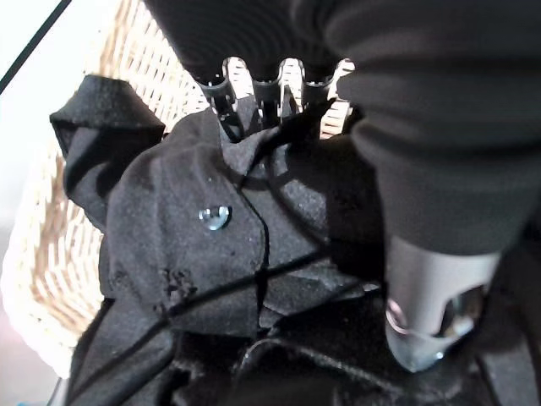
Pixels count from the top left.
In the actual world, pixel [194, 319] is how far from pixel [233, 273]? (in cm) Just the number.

2.4

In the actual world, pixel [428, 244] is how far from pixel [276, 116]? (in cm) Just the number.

10.8

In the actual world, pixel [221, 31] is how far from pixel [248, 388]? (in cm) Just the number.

10.6

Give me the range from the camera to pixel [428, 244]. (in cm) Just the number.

6.4

